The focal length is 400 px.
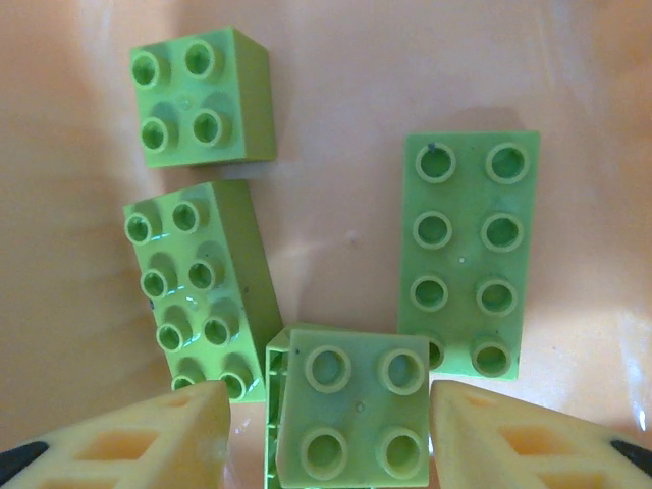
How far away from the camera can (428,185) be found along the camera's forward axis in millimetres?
99

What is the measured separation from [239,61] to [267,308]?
0.07 meters

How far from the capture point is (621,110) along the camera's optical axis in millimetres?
94

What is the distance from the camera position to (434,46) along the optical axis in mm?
103

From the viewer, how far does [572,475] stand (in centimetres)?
5.8

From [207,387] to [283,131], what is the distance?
7.3cm

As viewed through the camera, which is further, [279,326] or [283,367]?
[279,326]

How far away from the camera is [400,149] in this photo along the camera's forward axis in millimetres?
110

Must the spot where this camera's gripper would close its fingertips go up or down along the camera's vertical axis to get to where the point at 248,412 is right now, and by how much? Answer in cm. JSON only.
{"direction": "down", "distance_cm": 2.1}

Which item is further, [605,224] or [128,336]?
[128,336]

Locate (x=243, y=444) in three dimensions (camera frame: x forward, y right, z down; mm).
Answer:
(141, -29, 69)

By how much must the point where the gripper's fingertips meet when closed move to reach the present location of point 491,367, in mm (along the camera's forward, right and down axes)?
(9, 42, -5)

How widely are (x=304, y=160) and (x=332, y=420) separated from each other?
7.1cm

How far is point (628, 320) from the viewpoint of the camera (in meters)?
0.10

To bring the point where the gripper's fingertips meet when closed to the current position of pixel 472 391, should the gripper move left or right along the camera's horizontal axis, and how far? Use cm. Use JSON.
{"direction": "right", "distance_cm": 3.0}

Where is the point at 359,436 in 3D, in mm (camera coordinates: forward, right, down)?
(82, 7, 38)

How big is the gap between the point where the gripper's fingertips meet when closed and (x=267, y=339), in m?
0.03

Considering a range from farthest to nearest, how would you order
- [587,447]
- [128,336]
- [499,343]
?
[128,336] → [499,343] → [587,447]

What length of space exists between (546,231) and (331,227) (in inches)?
2.29

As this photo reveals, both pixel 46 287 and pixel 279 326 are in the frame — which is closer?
pixel 46 287

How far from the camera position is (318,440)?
0.267ft

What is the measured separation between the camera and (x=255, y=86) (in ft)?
0.35

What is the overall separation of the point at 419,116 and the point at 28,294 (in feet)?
0.36

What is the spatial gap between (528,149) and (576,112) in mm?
18

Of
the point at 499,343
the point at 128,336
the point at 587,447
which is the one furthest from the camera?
the point at 128,336

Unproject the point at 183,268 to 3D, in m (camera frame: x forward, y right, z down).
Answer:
(0.112, -0.040, 0.005)

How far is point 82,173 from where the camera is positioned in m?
0.12
